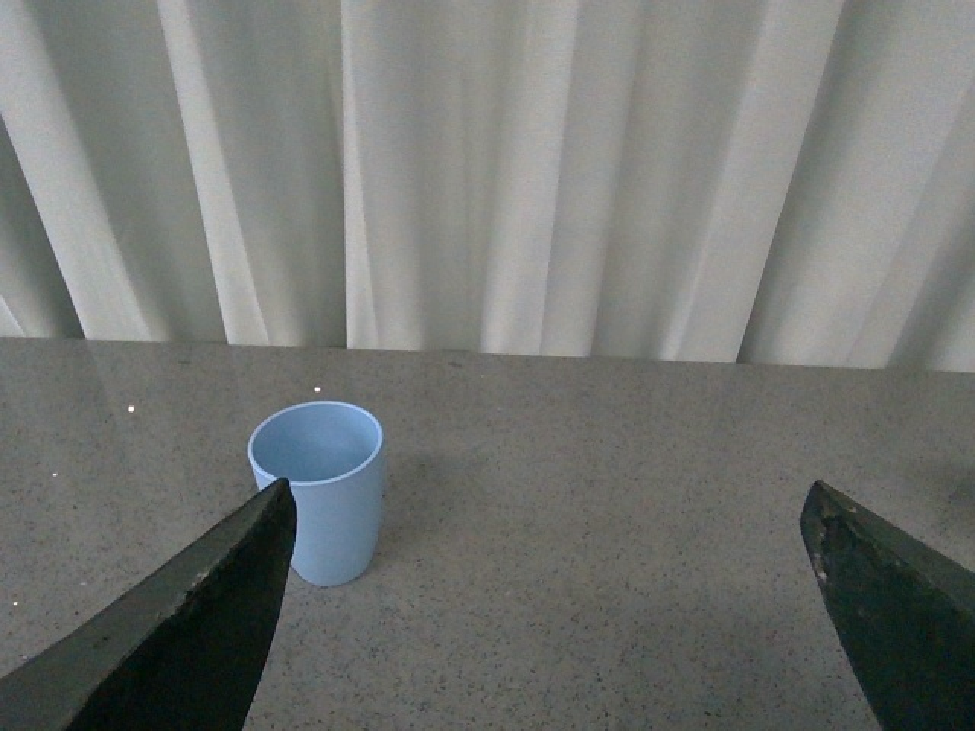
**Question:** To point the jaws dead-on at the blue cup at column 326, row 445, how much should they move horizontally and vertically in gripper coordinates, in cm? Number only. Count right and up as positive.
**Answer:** -11.8, -18.1

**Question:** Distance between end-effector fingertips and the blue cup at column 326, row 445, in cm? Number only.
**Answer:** 33.7

